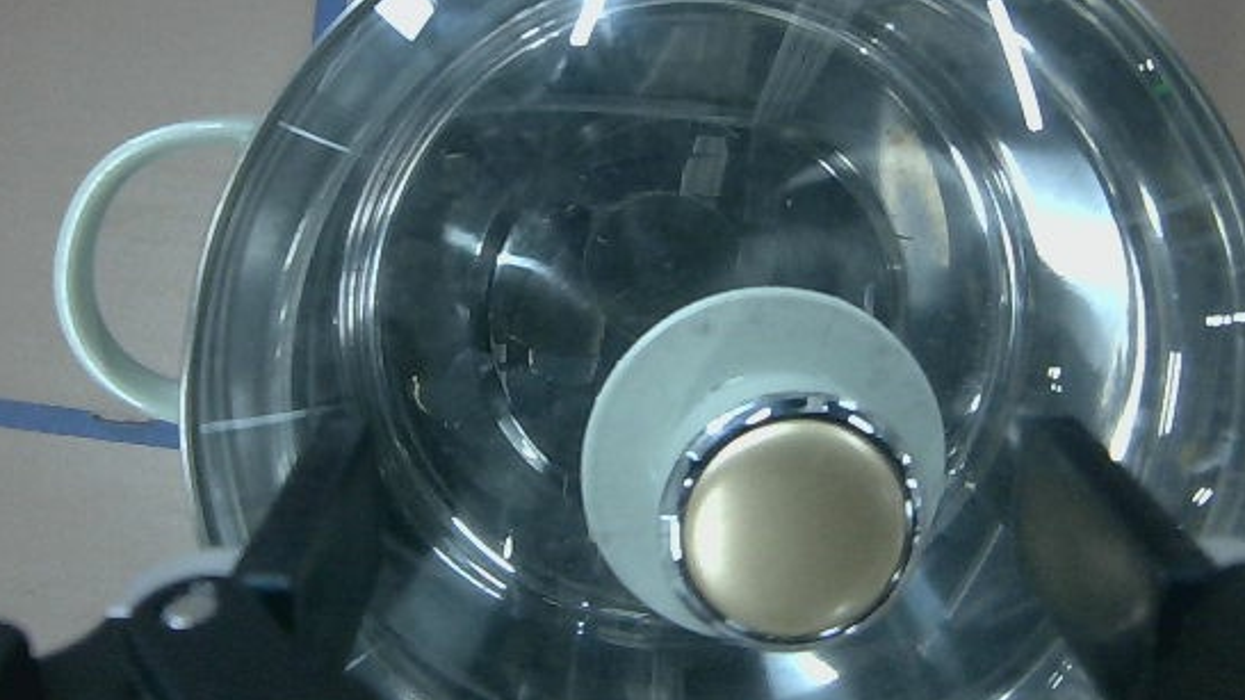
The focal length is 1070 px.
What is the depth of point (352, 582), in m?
0.131
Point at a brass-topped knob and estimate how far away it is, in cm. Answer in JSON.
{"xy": [792, 505], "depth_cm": 17.2}
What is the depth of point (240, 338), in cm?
23.2
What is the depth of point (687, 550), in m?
0.173
